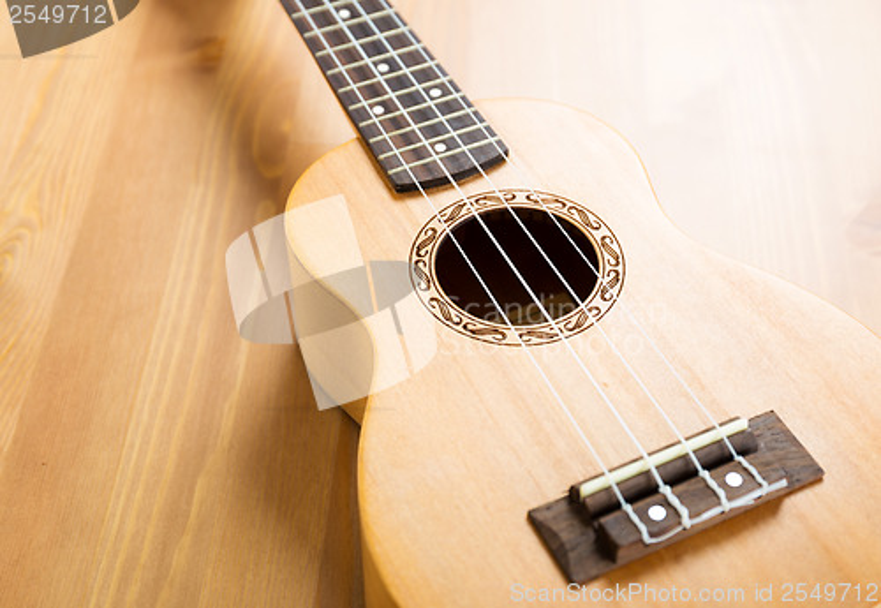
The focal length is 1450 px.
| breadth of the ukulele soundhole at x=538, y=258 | 7.1 centimeters. |
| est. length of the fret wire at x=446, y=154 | 4.0 centimeters. |
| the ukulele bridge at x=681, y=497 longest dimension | 7.7 centimeters. |
